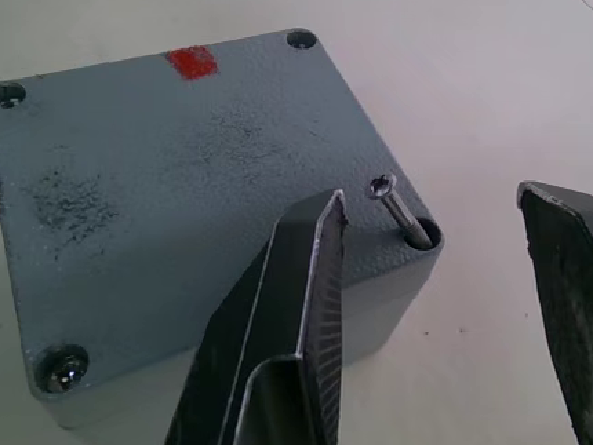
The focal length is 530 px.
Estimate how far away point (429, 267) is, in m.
0.12
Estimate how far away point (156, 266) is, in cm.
10.3
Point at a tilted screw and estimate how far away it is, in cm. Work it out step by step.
Pixel: (399, 208)
Edge pixels: (377, 178), (417, 249)
Size in the image = √((417 − 377)² + (249 − 178)²) = 81 px
Actual size ≈ 1.7 cm
Distance from the camera = focal length × actual size ÷ size in the image = 530 × 1.7 ÷ 81 = 11.1 cm
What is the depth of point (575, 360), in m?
0.07
